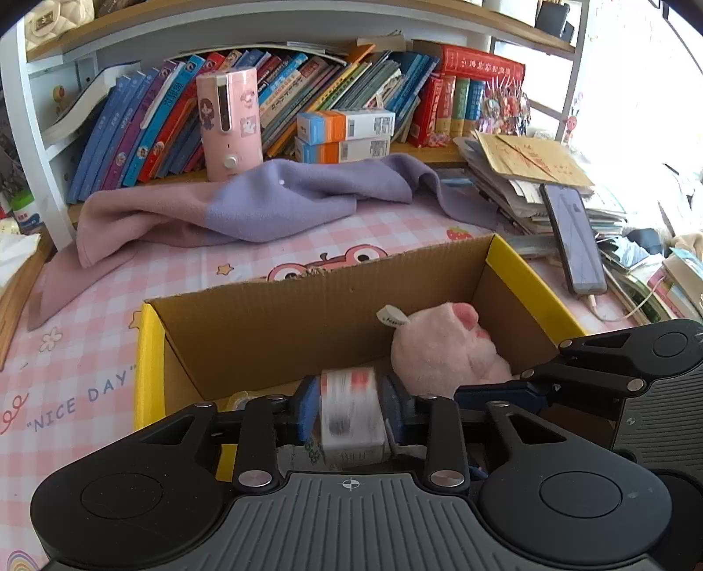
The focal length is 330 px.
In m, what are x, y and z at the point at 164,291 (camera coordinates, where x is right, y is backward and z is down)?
(-0.213, -0.328, -0.014)

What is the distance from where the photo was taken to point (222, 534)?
4.3 cm

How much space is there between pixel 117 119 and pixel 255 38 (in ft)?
0.925

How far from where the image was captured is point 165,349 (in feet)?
0.545

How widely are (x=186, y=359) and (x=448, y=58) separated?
0.628 m

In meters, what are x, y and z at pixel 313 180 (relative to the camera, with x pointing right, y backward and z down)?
(-0.051, -0.399, -0.157)

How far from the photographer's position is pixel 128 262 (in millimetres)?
359

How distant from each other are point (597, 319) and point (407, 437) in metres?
0.379

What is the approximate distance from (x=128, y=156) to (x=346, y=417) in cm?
52.2

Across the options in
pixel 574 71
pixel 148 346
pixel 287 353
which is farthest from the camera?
pixel 574 71

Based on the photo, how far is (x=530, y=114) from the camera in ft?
1.877

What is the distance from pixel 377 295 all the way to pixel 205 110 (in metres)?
0.344

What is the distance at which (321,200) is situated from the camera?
408 millimetres

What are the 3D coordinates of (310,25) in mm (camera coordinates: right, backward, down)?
(-78, -439, -513)

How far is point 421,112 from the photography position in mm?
517

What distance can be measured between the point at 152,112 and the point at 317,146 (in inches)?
10.50

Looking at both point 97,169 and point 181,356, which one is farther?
point 97,169

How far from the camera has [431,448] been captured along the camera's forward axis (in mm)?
71

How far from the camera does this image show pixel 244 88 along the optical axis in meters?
0.336

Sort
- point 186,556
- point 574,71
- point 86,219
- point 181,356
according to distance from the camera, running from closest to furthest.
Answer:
point 186,556
point 181,356
point 86,219
point 574,71

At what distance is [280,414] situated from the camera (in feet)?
0.326

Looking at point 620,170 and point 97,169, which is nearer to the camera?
point 97,169

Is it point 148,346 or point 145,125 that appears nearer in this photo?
point 148,346
